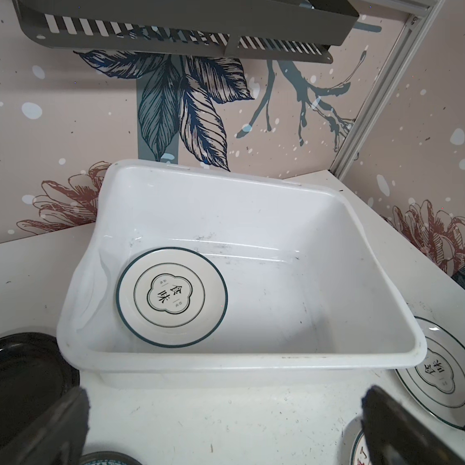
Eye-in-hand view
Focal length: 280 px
Q1. One statement says the black plate at (13, 377) is right of the image centre; another says it is left. Which should be rejected, the first or the second?
(A) the first
(B) the second
A1. A

Q2. Would turning the camera to the right make the black plate at (13, 377) drift toward the edge of the frame?
(A) yes
(B) no
A2. A

